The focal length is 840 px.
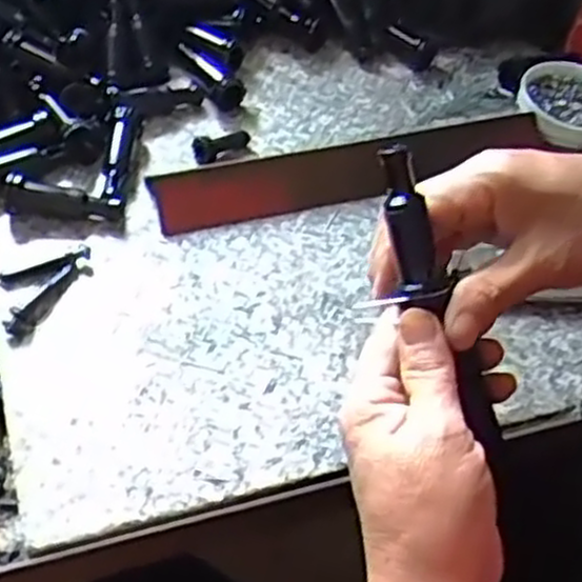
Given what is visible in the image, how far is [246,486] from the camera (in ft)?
1.343

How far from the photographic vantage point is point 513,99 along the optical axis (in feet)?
2.004

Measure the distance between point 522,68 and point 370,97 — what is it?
112 mm

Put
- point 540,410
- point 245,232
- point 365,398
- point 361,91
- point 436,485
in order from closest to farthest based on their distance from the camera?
point 436,485 → point 365,398 → point 540,410 → point 245,232 → point 361,91

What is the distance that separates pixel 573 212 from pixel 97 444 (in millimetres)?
245

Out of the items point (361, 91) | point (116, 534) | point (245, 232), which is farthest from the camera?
point (361, 91)

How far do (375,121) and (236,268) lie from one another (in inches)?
6.64

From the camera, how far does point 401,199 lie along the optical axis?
0.349 m

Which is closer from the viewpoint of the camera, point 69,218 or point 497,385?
point 497,385

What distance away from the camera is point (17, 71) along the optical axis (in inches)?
20.55

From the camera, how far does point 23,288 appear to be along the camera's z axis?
1.510ft

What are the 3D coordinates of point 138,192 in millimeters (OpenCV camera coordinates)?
(-94, -61, 517)

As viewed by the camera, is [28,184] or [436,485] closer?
[436,485]

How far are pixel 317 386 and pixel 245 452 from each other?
0.177 feet

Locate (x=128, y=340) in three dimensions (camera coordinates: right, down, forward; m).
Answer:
(-0.087, 0.027, 0.453)

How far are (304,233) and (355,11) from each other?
21.3cm

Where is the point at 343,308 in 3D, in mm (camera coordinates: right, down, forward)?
(30, 10, 483)

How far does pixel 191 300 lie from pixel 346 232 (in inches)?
4.30

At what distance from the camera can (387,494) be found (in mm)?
323

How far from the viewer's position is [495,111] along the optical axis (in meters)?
0.610

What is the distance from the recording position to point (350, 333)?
0.473 metres

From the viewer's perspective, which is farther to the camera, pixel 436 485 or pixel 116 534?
pixel 116 534

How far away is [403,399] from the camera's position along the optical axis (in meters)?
0.355
